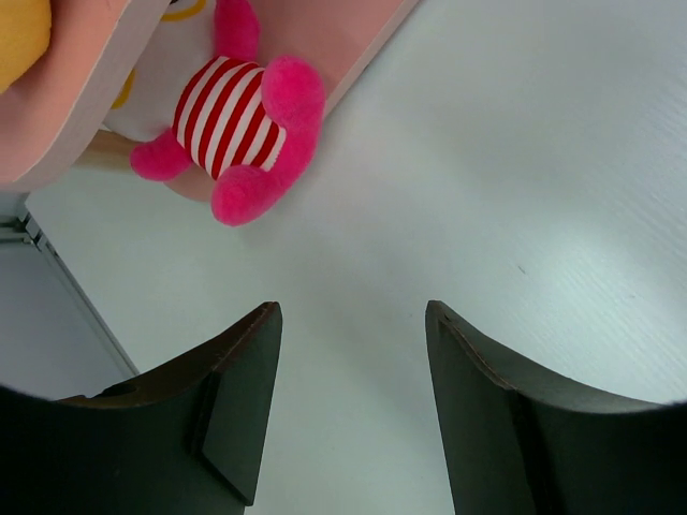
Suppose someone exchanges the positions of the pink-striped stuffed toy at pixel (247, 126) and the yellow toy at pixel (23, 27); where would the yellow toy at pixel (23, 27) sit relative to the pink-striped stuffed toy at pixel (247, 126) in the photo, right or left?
right
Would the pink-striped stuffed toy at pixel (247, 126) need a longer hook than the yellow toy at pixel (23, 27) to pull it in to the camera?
yes
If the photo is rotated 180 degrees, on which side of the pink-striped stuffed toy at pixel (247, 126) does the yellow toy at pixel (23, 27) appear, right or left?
right
